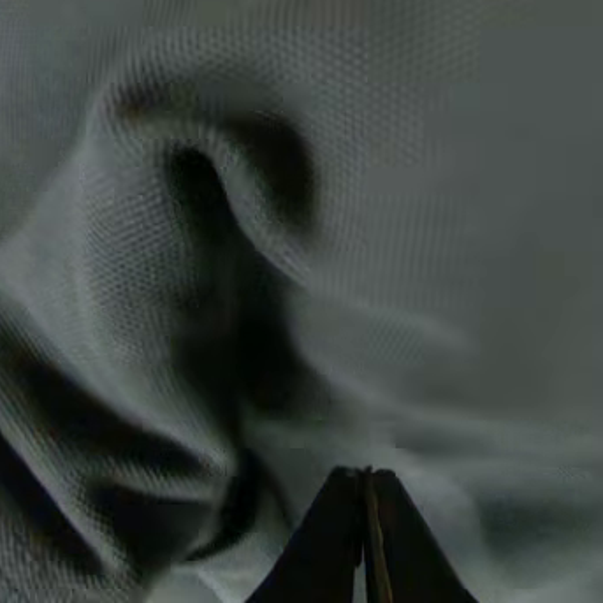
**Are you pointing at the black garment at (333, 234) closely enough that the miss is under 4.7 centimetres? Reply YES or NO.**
YES

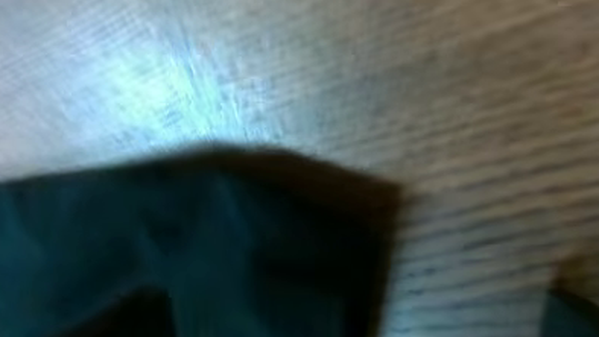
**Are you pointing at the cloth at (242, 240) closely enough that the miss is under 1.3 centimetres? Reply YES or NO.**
NO

